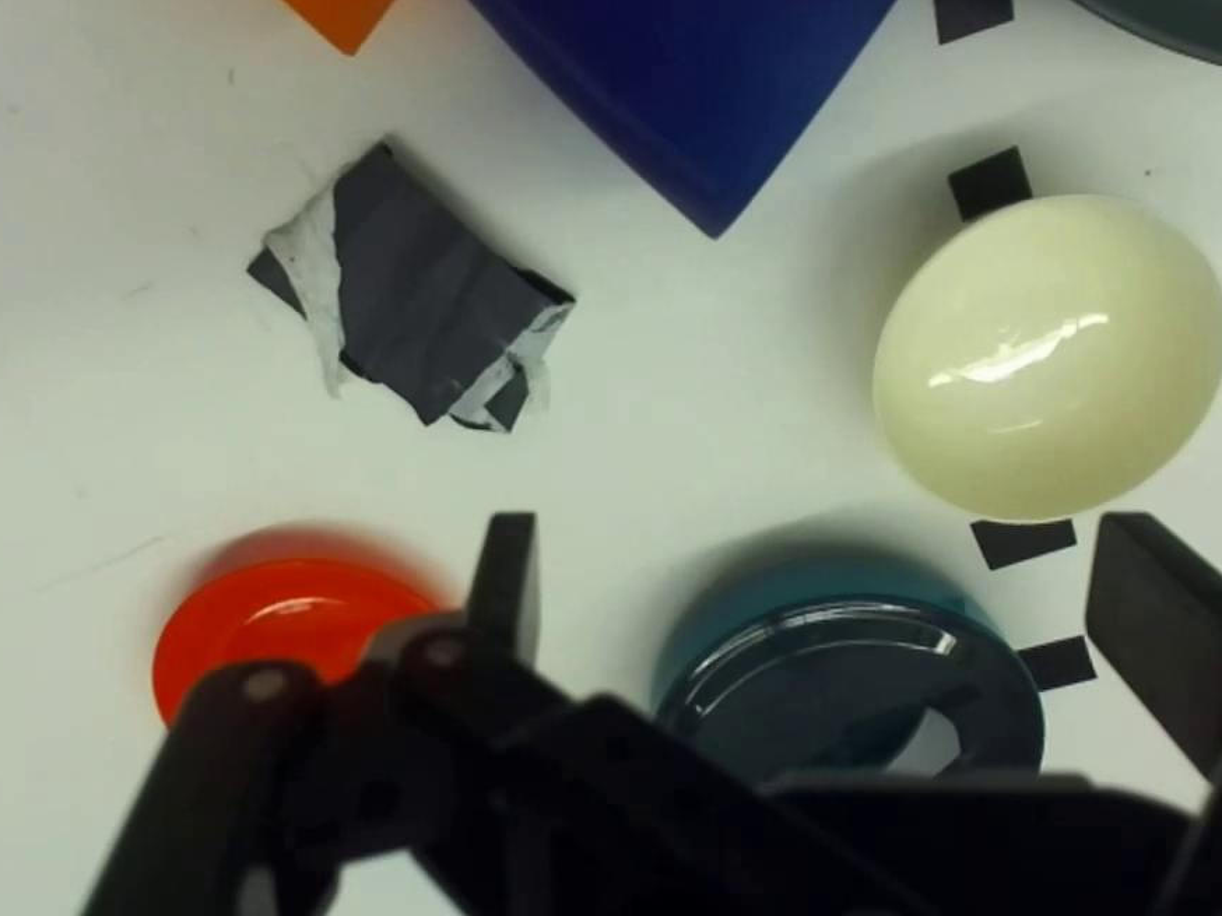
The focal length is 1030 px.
To reach the red dish at (292, 630), the cream bowl at (1053, 357) would have to move horizontally in the image, toward the left.
Carrying the red dish at (292, 630) to the lidded teal pan at (859, 692) means a horizontal move to the right in the frame.
Along the image's vertical axis, the red dish at (292, 630) is displaced from the cream bowl at (1053, 357) in this direction: down.
Toward the cream bowl at (1053, 357), the lidded teal pan at (859, 692) must move in the image in this vertical direction: up.
